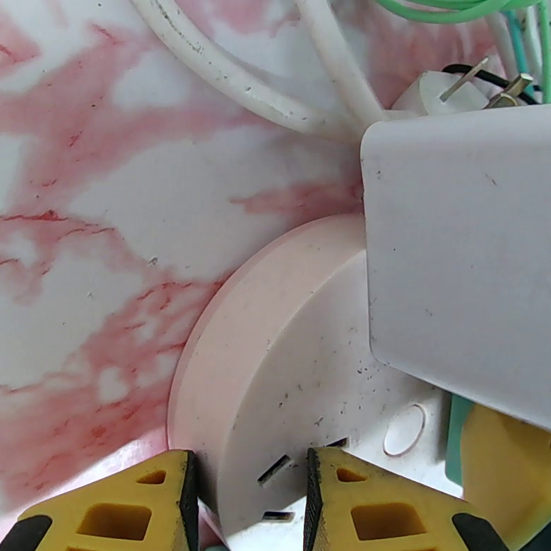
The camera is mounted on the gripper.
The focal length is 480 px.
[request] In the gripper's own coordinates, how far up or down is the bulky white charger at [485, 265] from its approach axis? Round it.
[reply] Up: 5 centimetres.
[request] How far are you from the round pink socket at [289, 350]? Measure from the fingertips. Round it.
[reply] 3 centimetres.
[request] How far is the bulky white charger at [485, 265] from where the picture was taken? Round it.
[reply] 6 centimetres.
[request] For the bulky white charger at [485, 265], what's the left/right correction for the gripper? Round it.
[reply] Right: 4 centimetres.
